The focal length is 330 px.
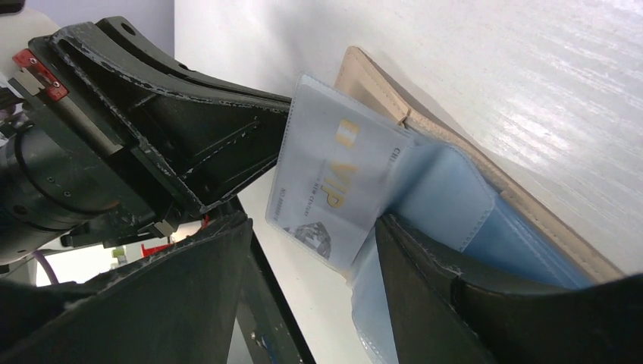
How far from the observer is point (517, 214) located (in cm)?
10.5

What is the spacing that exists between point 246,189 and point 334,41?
18.7cm

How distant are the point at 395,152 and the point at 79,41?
13.4 centimetres

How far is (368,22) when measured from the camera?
0.497 ft

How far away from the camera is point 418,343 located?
0.309 feet

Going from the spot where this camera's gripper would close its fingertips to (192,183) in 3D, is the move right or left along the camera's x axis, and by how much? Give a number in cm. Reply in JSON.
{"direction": "left", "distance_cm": 6.2}

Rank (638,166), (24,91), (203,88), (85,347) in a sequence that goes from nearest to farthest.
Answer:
(85,347), (638,166), (24,91), (203,88)

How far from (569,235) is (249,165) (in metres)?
0.144

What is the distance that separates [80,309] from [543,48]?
0.123 metres

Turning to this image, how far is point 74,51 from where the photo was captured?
13.3cm

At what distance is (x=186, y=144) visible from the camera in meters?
0.167

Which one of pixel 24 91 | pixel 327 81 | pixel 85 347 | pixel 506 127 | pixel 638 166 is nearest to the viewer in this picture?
pixel 85 347

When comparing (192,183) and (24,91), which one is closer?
(24,91)

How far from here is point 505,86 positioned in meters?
0.104

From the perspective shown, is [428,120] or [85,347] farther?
[428,120]

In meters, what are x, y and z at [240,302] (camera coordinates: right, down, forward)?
(-0.094, 0.147, 0.392)

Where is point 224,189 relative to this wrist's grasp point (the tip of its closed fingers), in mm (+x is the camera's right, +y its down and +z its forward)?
(-49, -14, 29)

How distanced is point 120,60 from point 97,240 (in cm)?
26.7

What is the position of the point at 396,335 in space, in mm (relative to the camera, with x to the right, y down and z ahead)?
(28, 56, 118)

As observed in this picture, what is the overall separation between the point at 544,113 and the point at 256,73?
217 mm

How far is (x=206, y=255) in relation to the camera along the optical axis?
0.094 metres

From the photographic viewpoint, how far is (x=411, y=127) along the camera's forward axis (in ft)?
0.456

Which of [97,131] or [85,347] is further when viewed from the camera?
[97,131]

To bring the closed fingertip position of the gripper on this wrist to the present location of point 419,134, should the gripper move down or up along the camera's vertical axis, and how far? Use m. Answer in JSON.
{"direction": "up", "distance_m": 0.037}

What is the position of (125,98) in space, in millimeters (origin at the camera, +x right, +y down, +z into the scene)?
(-87, -37, 147)

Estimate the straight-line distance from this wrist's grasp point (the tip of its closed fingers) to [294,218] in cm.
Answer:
0.9

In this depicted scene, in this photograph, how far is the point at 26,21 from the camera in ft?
0.471
